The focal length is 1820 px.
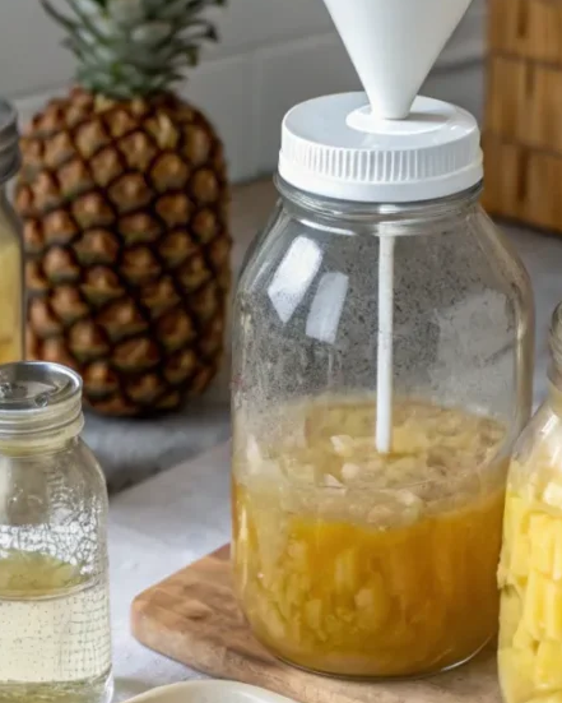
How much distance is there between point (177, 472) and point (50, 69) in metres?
0.52

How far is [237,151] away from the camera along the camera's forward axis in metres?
1.84

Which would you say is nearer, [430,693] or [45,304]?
[430,693]

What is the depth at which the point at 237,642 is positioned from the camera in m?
1.01

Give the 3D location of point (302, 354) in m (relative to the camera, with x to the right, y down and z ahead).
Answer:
(0.01, 0.00, 0.95)

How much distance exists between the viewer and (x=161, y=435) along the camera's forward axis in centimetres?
134

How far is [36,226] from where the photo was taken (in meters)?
1.30

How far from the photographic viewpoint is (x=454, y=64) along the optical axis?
6.74 ft

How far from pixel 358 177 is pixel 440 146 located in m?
0.04

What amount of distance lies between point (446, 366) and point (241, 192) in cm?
90

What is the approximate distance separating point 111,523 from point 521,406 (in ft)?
1.06

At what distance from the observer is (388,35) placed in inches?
35.6

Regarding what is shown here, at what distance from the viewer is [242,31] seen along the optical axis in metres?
1.80

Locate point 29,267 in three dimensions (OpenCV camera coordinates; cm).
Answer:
(-18, -6, 132)

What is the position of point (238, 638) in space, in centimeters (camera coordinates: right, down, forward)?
(-2, 16, 102)

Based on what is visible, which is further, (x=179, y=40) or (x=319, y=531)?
(x=179, y=40)

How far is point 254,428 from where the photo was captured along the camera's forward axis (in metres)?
0.98

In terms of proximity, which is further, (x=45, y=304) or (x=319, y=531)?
(x=45, y=304)

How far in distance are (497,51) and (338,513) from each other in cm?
85

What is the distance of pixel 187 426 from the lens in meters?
1.36

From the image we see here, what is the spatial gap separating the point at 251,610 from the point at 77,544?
0.36 ft
